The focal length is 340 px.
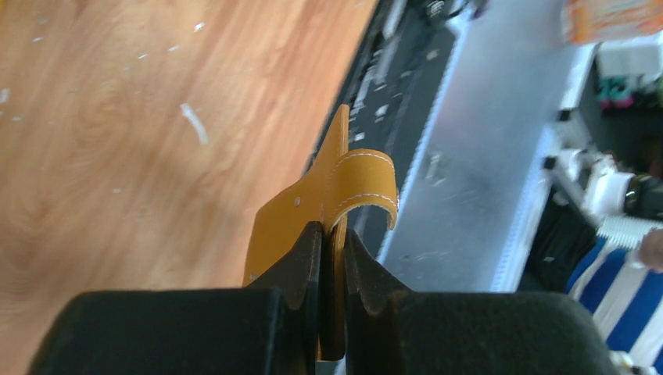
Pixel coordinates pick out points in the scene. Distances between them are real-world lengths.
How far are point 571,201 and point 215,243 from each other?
0.85 meters

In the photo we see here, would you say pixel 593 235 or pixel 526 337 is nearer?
pixel 526 337

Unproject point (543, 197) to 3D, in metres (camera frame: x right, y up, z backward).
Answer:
(0.443, -0.013, -0.720)

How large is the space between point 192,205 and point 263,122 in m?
0.09

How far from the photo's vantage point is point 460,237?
535mm

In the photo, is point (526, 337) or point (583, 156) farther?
point (583, 156)

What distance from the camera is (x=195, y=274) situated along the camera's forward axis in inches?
11.06

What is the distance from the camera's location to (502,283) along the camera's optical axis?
67.0cm

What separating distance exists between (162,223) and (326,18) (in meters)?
0.23

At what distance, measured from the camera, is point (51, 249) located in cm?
21.8

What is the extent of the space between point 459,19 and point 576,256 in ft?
2.58

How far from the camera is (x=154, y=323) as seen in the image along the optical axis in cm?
3.3

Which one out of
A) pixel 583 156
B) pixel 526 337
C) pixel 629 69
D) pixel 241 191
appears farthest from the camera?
pixel 629 69

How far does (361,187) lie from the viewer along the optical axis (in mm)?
111

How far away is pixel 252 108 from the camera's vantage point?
288 millimetres

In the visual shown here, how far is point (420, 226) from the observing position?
1.520 ft

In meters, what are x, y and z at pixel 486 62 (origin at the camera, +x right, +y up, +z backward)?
(0.224, 0.193, -0.503)

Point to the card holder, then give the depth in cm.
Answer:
[343, 176], 11.8 cm
